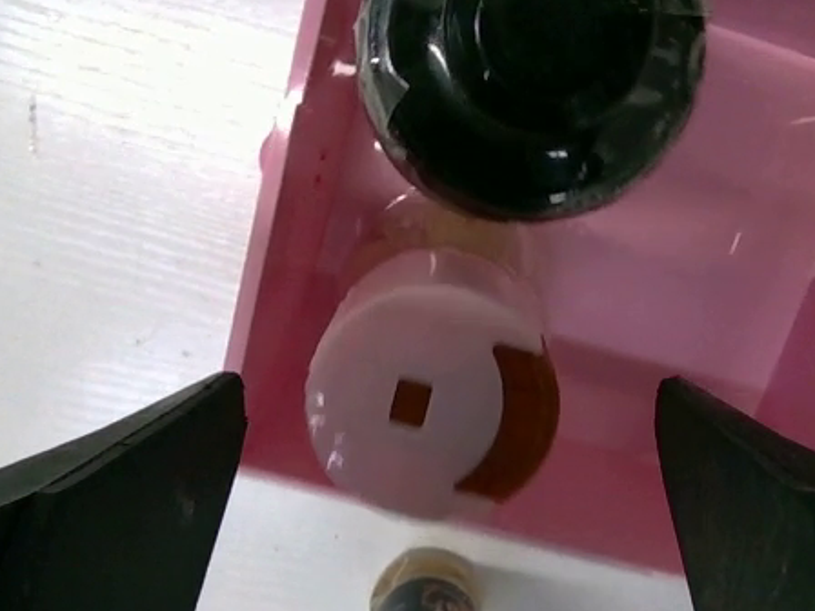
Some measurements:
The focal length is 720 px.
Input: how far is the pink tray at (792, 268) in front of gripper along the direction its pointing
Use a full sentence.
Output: Along the gripper's pointing direction, the pink tray lies ahead of the fingertips by 7.9 centimetres.
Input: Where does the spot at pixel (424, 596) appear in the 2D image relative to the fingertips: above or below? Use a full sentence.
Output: The spot at pixel (424, 596) appears below the fingertips in the 2D image.
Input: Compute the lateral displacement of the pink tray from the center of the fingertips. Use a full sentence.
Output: Centering the tool tip on the pink tray calls for a sideways translation of 11.1 centimetres to the right.
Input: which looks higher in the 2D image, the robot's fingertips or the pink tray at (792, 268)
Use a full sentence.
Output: The pink tray at (792, 268) is higher in the 2D image.
